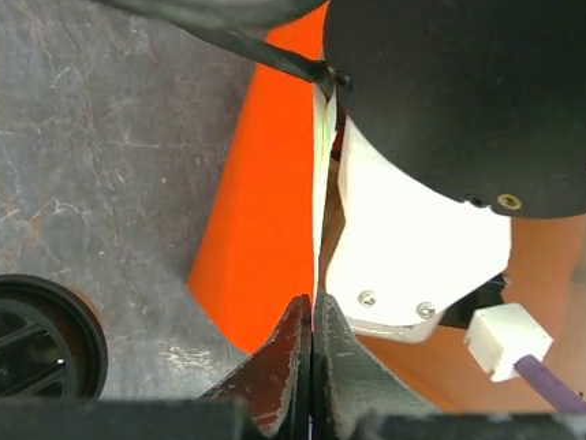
The z-distance from the camera to the round black lid at <6, 346> is 25 centimeters.
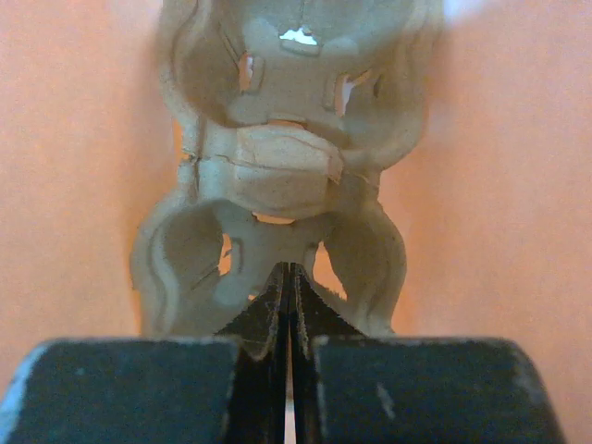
The z-distance from the camera to the pulp cup carrier at <277, 166> is 13 centimeters.
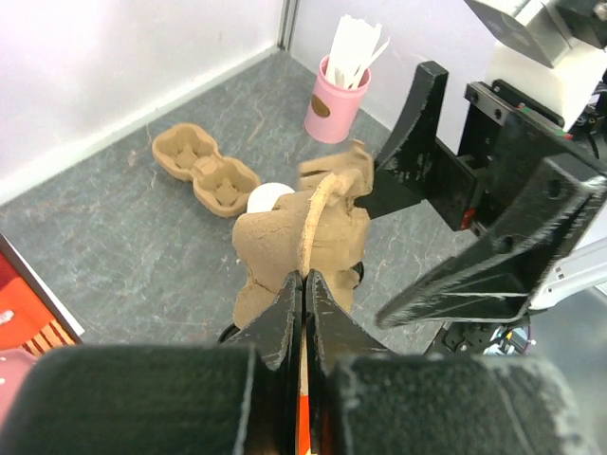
The z-distance from the camera to the brown pulp cup carrier at <303, 232> is 14 centimeters.
